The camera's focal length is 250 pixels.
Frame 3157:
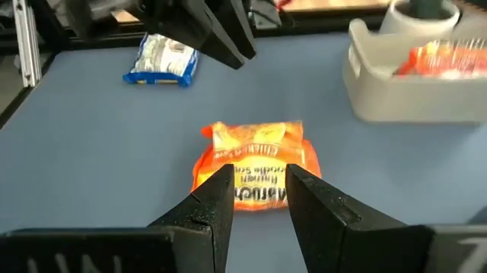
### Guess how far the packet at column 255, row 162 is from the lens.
Roughly 254 millimeters.

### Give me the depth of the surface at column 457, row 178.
Roughly 277 millimeters.

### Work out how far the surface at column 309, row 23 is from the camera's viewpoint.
Roughly 490 millimeters.

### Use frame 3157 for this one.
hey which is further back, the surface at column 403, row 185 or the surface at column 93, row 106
The surface at column 93, row 106.

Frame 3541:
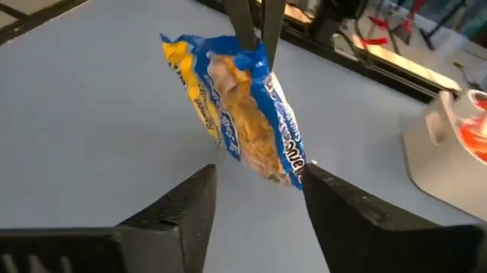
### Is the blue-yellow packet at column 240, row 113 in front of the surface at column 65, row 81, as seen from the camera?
Yes.

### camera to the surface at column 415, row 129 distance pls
Roughly 364 millimeters.

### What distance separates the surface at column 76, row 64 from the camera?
Roughly 277 millimeters.

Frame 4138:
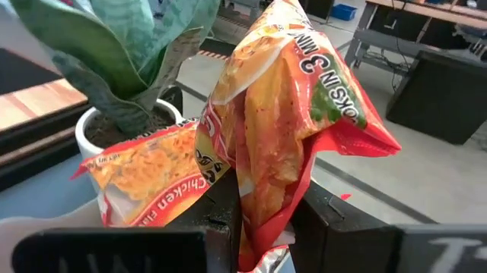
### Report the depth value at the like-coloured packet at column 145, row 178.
Roughly 175 millimeters.

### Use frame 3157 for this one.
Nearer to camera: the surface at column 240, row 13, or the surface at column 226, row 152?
The surface at column 240, row 13.

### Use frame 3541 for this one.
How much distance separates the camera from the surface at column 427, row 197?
Roughly 324 millimeters.

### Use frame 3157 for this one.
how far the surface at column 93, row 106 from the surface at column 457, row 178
Roughly 497 millimeters.

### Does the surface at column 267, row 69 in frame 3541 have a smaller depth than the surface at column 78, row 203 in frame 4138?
Yes.

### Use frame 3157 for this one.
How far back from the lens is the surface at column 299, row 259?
Roughly 232 millimeters.

